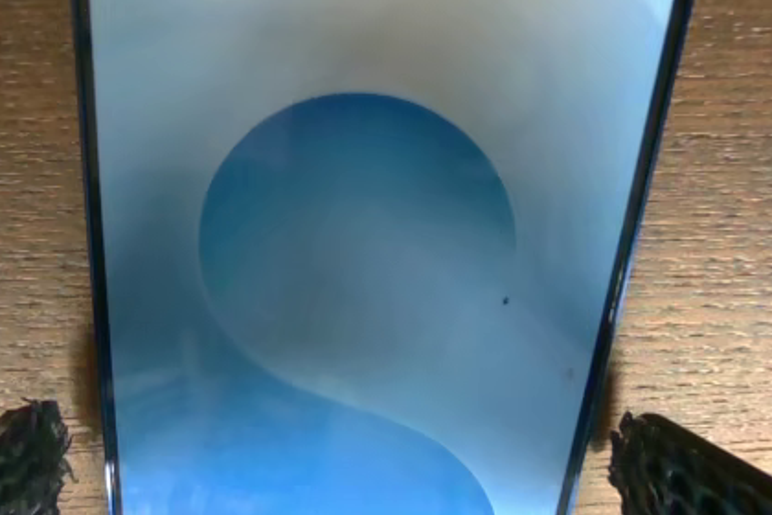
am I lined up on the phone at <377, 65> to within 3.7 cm No.
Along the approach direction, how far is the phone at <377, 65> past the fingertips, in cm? 1.3 cm.
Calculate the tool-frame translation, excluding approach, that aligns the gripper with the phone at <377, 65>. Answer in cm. Right: 0.4 cm and up: 5.6 cm.
